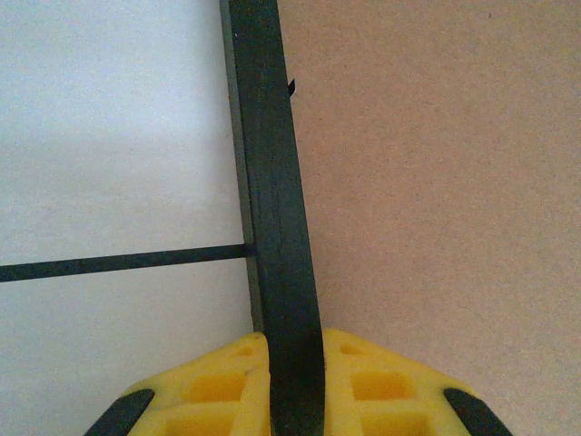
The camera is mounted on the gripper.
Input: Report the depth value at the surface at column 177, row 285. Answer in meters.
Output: Around 0.098 meters.
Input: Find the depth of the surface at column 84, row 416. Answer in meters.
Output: The camera is 0.087 meters from the surface at column 84, row 416.
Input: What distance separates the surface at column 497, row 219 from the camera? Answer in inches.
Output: Roughly 5.3 inches from the viewpoint.
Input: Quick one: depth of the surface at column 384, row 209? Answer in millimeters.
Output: Around 122 millimeters.
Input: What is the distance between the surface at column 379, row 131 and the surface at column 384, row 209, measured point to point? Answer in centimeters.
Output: I get 2.8 centimeters.
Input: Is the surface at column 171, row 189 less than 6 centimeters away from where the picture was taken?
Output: no
